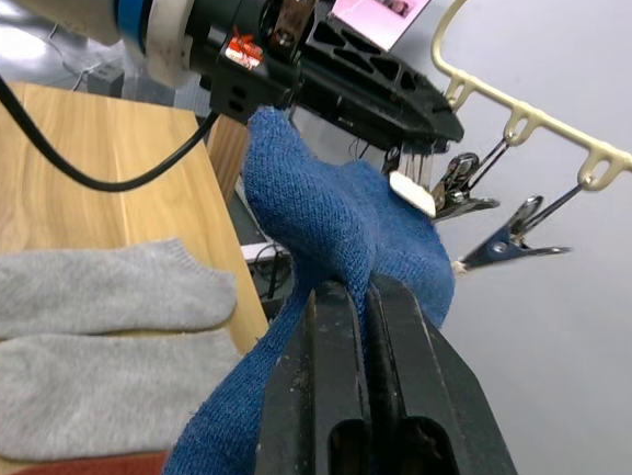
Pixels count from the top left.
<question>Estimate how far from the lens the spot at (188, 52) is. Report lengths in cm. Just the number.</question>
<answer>16.0</answer>
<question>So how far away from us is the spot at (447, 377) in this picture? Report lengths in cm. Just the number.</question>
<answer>6.6</answer>
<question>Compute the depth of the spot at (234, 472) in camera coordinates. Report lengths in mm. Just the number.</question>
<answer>91</answer>
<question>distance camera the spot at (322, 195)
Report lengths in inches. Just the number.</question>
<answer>4.0</answer>
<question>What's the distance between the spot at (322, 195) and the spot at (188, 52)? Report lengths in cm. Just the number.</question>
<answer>9.8</answer>
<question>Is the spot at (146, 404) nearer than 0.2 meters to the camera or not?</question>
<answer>no</answer>
